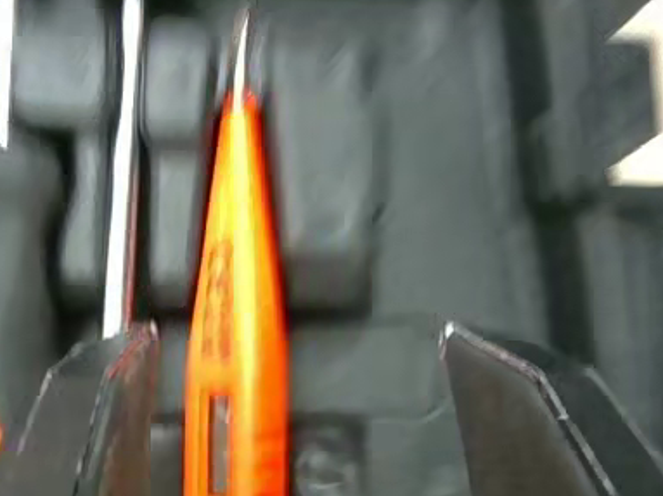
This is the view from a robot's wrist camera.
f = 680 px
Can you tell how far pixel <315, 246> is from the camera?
11.8 cm.
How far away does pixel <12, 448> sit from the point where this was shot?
6.2 cm.
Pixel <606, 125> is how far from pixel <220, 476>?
9.2 cm.
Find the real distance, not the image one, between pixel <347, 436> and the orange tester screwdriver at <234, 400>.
2.6 cm.
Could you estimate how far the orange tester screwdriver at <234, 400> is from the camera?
11.1 cm.
